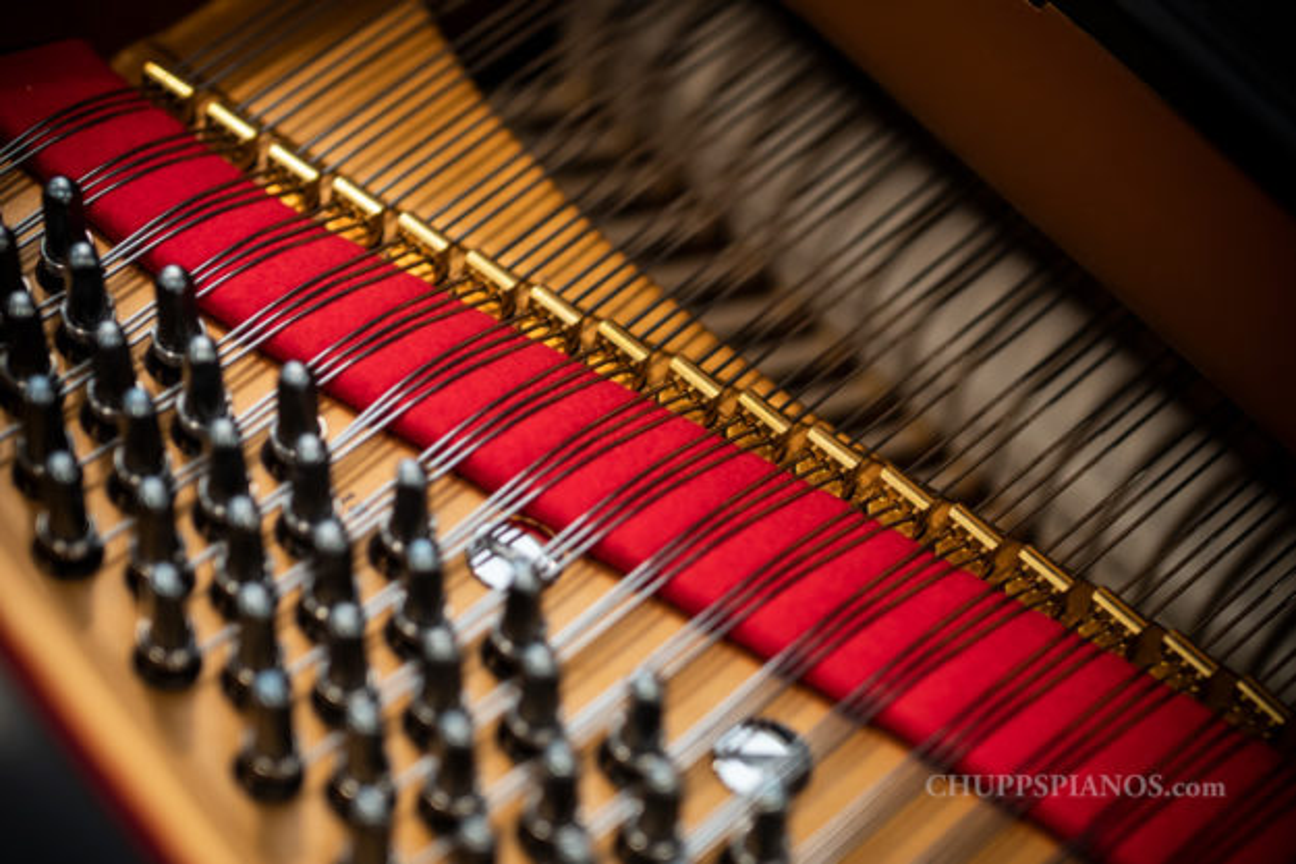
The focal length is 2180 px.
Subtracting the depth of the point at (243, 562) from that of the point at (158, 183) gives 110 mm.
The camera's distance to the point at (1290, 257) comes out to 510 mm.
The black tuning pin located at (270, 740) sits 447 mm from the camera.
The estimated depth of the point at (573, 649) from the camera is 491 mm.
